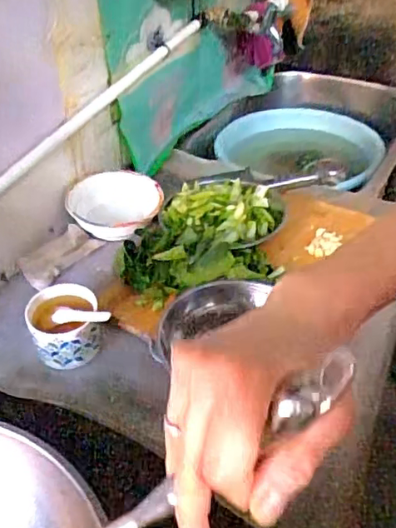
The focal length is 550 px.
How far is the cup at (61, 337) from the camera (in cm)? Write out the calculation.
Edge pixels: (62, 283), (62, 370)
True span ≈ 10.9 cm
Span in the image = 370 − 283 = 87 px
Depth = focal length × true span / span in the image = 550 × 10.9 / 87 = 68.9 cm
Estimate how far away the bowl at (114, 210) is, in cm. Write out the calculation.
Edge pixels: (64, 205), (162, 205)
True span ≈ 15.7 cm
Span in the image = 162 − 64 = 98 px
Depth = focal length × true span / span in the image = 550 × 15.7 / 98 = 88.1 cm
